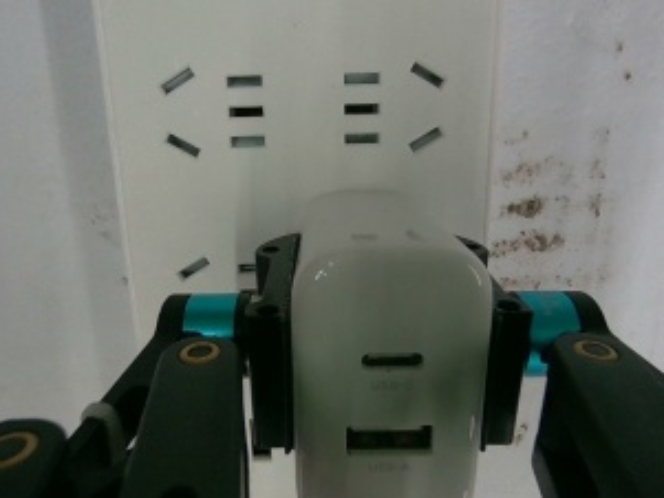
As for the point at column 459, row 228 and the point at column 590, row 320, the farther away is the point at column 459, row 228.
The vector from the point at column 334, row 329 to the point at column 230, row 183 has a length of 51 millimetres.
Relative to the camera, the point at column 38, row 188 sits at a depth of 133 millimetres.
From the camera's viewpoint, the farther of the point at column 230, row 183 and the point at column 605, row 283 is the point at column 605, row 283.
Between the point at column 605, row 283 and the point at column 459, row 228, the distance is 67 millimetres.
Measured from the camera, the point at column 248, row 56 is 101 millimetres away.
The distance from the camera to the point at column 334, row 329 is 71 millimetres.
